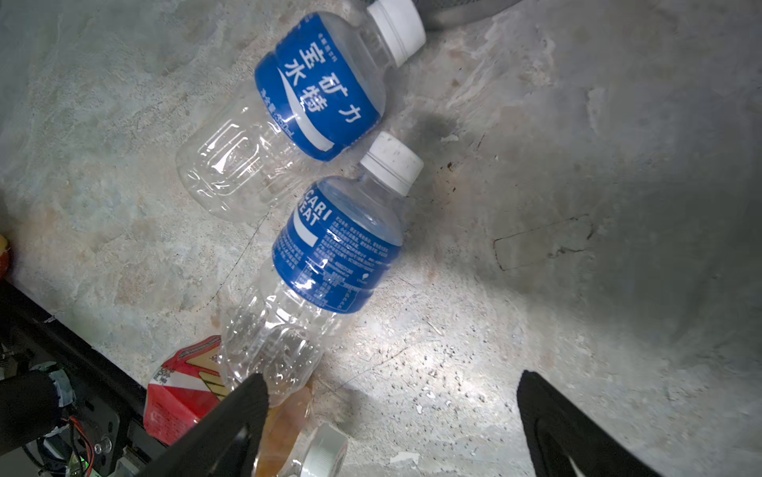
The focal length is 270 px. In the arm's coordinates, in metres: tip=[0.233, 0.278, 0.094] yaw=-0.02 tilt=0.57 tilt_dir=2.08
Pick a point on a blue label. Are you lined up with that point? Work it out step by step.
Blue label: at (318, 105)
Where the gripper would land: (429, 317)
Gap right in the image ≈ -0.045 m
Gap up in the image ≈ 0.113 m
Image right, in the arm's axes = (cos(yaw), sin(yaw)) = (cos(-0.02), sin(-0.02)) = (1.000, -0.020)
Image up, in the arm's axes = (-sin(yaw), cos(yaw)) = (0.020, 1.000)
Move = gap right · image right + gap up · image up = -0.045 · (1.000, -0.020) + 0.113 · (0.020, 1.000) = (-0.043, 0.114) m
New position = tip + move = (0.233, 0.278) + (-0.043, 0.114) = (0.190, 0.392) m
Distance to move = √((-0.043)² + 0.114²) = 0.122 m
Lined up (within 0.02 m)? 0.122 ≥ 0.02, so no
